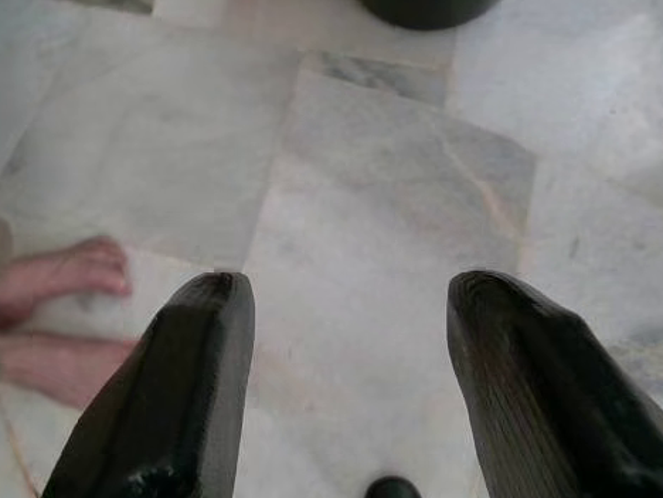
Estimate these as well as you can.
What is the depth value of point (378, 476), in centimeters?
65.1

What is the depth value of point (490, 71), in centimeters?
76.4

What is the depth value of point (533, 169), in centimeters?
72.8

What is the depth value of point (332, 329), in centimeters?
69.8

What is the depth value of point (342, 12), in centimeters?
81.5

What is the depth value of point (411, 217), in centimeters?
72.4

